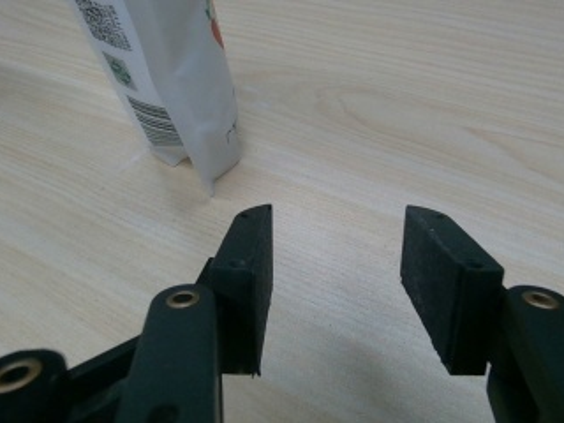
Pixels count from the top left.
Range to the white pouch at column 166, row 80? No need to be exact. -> 13 centimetres
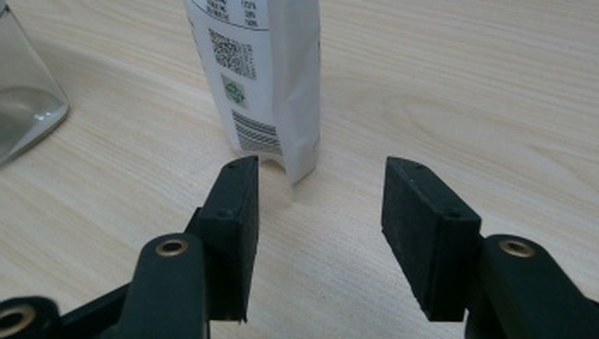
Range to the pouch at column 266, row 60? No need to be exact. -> 12 centimetres
